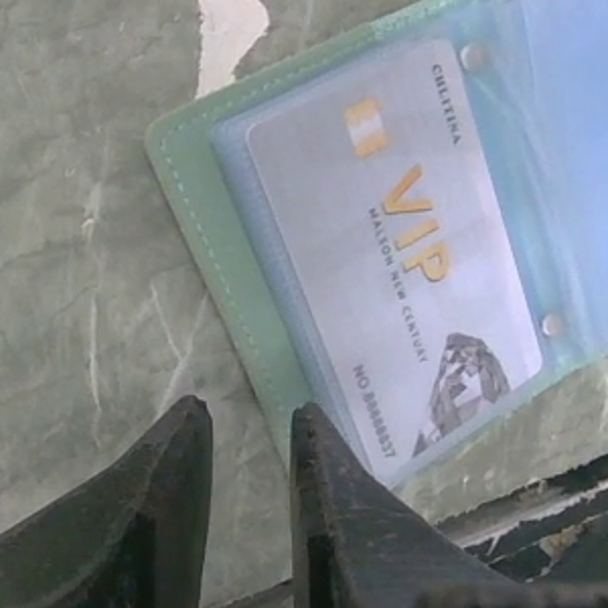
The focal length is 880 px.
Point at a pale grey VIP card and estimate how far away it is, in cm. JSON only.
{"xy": [367, 155], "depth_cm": 18.7}
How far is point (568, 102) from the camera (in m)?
0.205
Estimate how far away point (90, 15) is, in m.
0.171
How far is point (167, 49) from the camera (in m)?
0.178
